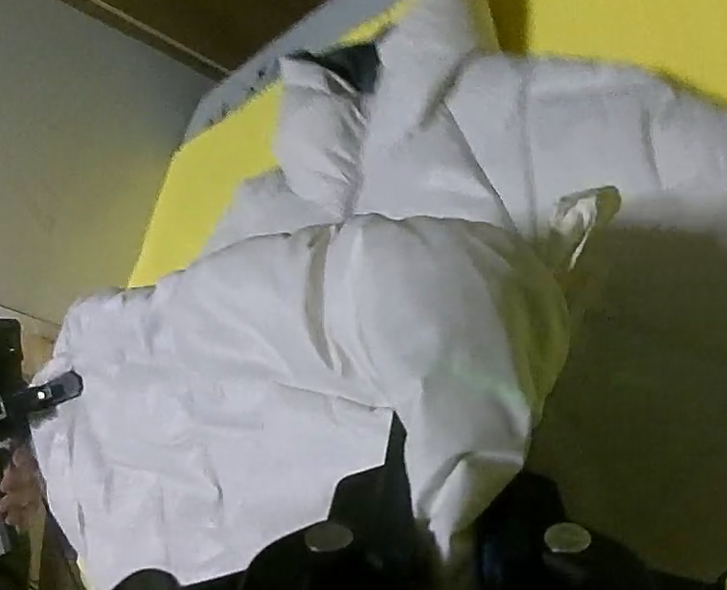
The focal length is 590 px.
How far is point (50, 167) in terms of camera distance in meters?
0.774

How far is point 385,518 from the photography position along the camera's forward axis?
0.090 m

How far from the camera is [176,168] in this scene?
33.52 inches

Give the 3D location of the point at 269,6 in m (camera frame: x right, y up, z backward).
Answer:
(-0.195, 0.551, -1.028)

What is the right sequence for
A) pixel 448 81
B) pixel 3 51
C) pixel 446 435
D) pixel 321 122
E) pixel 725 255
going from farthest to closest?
pixel 3 51 > pixel 321 122 > pixel 448 81 > pixel 725 255 > pixel 446 435

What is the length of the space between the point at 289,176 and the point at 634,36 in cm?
26.0

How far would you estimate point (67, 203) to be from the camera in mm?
792

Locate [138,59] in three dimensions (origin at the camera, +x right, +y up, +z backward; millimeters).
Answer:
(-383, 379, -866)

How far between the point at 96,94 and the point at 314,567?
3.031ft

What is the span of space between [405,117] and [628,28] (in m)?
0.135

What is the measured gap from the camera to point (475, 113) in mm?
286

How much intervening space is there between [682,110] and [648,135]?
18 mm

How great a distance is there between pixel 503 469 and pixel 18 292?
2.718ft

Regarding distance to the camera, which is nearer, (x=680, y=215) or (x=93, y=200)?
(x=680, y=215)

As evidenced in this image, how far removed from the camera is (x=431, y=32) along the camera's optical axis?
32.3 centimetres

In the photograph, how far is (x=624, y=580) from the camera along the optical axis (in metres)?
0.070

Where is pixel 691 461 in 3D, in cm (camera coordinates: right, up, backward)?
(9.3, -5.0, -14.6)

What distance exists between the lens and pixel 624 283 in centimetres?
18.2

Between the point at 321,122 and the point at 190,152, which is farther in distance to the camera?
the point at 190,152

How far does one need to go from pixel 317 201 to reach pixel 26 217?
59.0 centimetres

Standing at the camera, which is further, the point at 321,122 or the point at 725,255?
the point at 321,122

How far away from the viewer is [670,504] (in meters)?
0.142

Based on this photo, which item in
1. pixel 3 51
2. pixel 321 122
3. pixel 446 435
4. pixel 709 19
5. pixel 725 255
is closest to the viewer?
pixel 446 435
